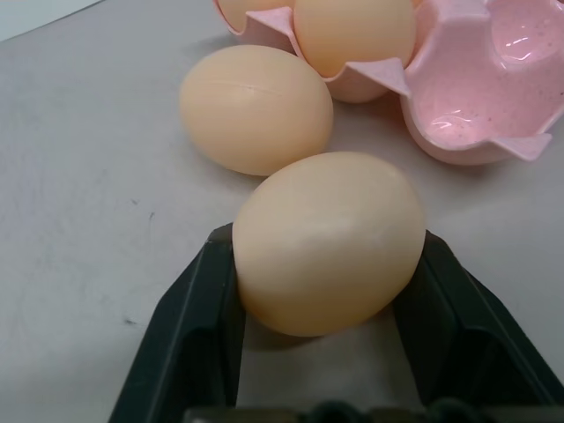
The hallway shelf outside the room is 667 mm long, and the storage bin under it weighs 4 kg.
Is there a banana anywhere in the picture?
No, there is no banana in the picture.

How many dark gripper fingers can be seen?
There are two dark gripper fingers.

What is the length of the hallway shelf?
The hallway shelf is 667 mm long.

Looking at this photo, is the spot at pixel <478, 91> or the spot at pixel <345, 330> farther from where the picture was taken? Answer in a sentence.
Looking at the spot at pixel <478, 91> and the spot at pixel <345, 330>, the one further back is the spot at pixel <478, 91>.

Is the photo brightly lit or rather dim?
The photo is rather dim, with soft, muted light.

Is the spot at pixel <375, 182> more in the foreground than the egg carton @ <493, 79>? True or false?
True

